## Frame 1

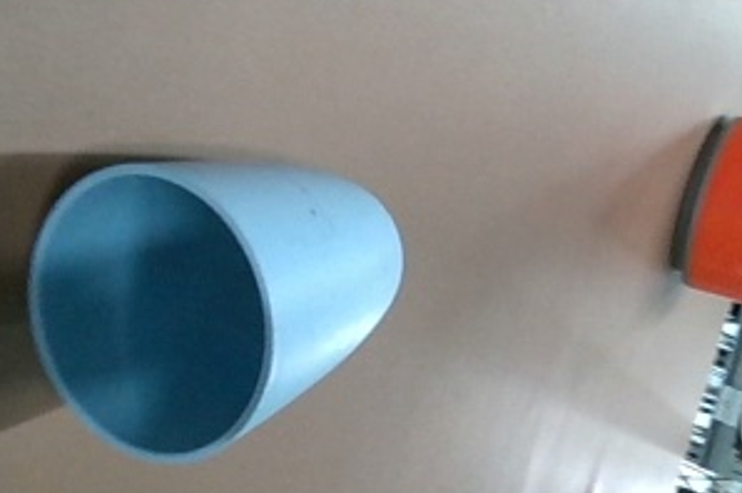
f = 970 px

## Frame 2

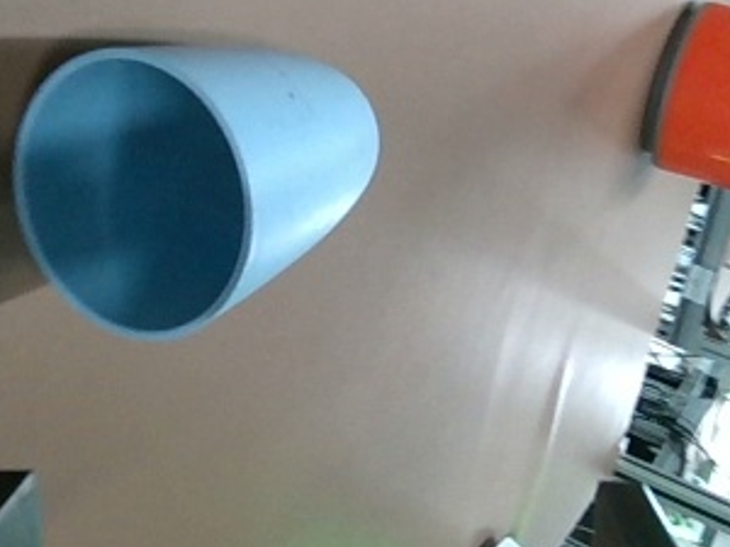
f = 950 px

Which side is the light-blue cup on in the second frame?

left

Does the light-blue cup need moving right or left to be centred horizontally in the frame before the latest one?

right

